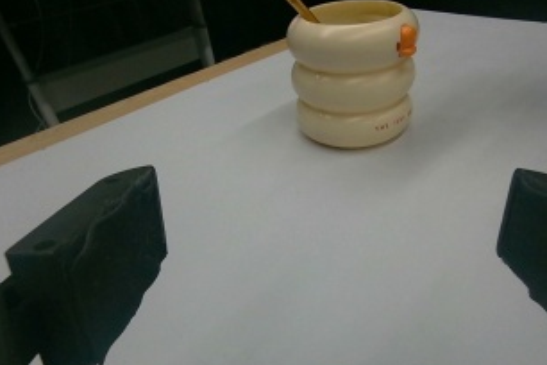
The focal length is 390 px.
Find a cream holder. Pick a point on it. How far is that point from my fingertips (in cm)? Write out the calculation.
Where the fingertips would meet: pixel (338, 209), depth ≈ 11.2 cm
Cream holder: pixel (353, 50), depth ≈ 27.5 cm
Ahead = object depth − fingertip depth = 27.5 − 11.2 = 16.3 cm
Right of the fingertips ≈ 2.5 cm
Down from the fingertips ≈ -11.0 cm
Distance = √(ahead² + right² + down²) = √(16.3² + 2.5² + (-11.0)²) = 19.8 cm
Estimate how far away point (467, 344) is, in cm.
18.5
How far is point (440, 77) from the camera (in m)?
0.437
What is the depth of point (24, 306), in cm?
6.2
